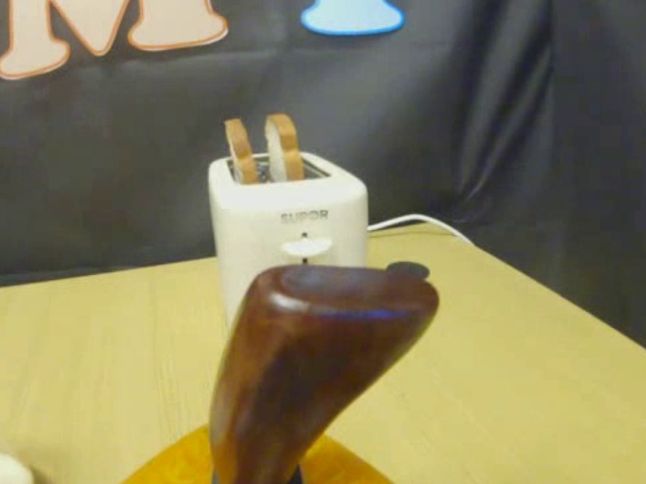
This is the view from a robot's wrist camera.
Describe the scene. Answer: A white toaster holding two slices of bread stands on a light wooden table in front of a dark cloth backdrop with large letters on it. In the foreground, a glossy dark brown handle-like object rises in front of something orange-yellow.
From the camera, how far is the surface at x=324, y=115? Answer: Approximately 60.4 centimetres
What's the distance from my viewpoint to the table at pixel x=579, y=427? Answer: Approximately 25.0 centimetres
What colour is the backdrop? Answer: Dark grey or black
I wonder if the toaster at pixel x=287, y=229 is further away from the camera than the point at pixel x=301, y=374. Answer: Yes
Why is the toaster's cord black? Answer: The cord coming from the toaster is actually white, not black.
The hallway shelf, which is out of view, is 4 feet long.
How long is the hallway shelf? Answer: The hallway shelf is 4 feet long.
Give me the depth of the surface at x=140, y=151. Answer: Approximately 55.5 centimetres
